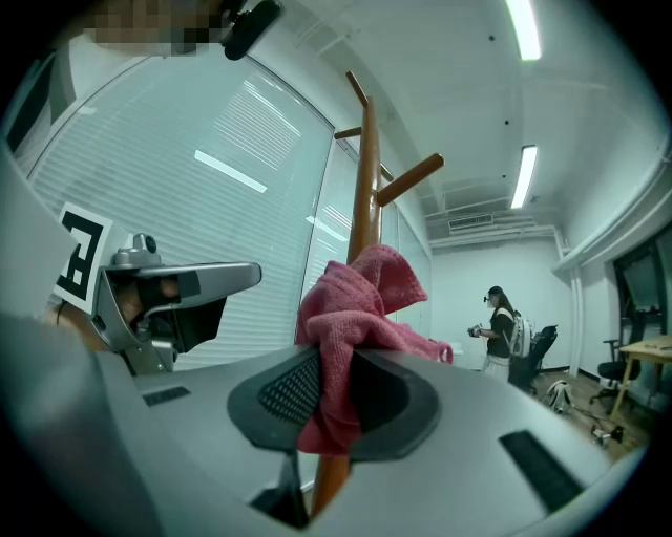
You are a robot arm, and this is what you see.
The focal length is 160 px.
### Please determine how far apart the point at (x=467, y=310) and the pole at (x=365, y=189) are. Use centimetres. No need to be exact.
That's roughly 332 cm.

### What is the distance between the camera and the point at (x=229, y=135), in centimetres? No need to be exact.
Around 42 cm.

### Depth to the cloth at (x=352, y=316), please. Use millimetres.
91 mm.

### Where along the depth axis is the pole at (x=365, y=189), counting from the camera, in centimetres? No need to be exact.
Roughly 17 cm.

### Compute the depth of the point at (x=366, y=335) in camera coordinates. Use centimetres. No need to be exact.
9 cm or so.

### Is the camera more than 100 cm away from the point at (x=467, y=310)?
yes

